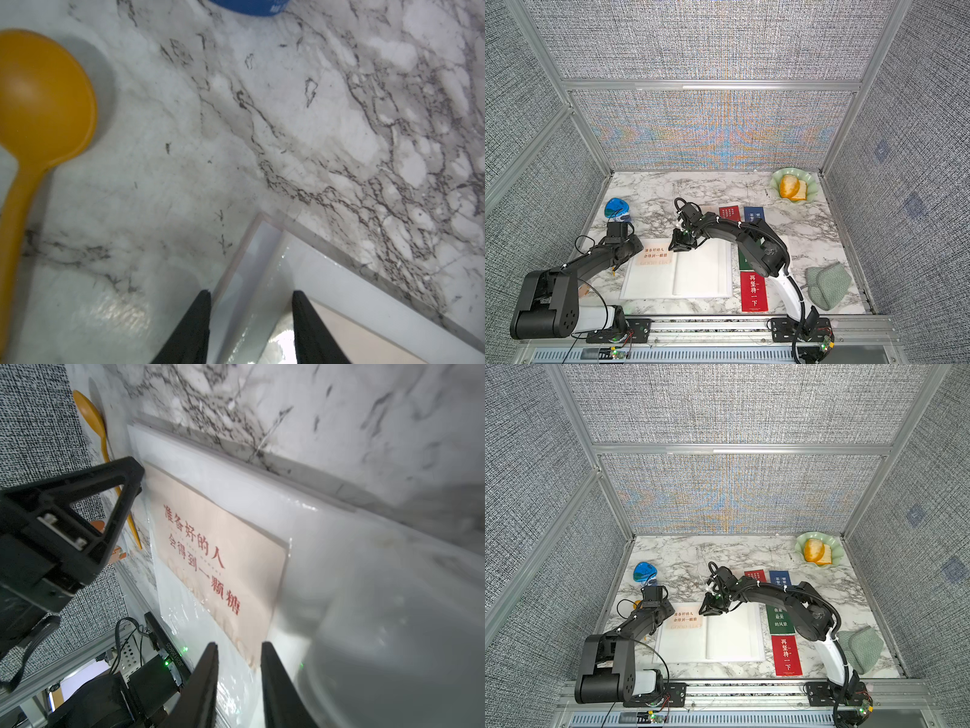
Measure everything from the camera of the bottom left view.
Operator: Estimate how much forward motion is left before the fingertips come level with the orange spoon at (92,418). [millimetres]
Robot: 195 mm forward.
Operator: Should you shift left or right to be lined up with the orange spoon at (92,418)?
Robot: Confirmed: left.
